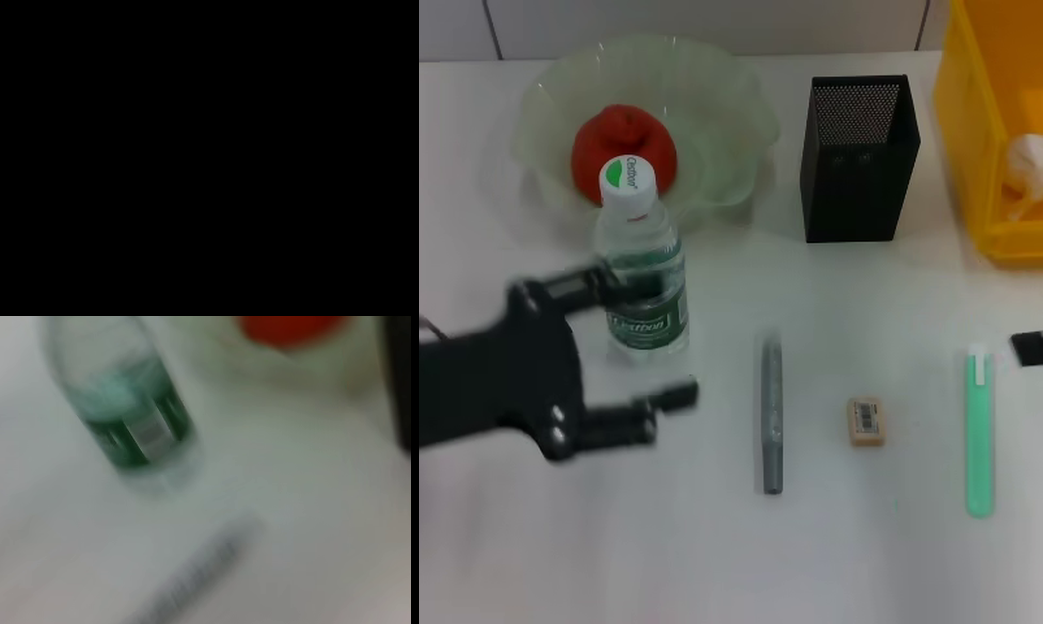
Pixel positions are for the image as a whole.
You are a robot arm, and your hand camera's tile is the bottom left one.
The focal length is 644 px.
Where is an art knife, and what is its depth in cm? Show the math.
Pixel: (184, 582)
Endpoints: (174, 575), (197, 599)
Size in pixels = √((197 − 174)² + (599 − 575)²) = 33 px
Actual size ≈ 1.9 cm
Distance from the camera = focal length × actual size ÷ size in pixels = 644 × 1.9 ÷ 33 = 37.1 cm
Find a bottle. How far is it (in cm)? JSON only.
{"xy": [116, 387], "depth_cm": 35.5}
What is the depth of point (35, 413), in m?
0.50
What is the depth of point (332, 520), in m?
0.35
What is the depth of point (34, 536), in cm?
40.7
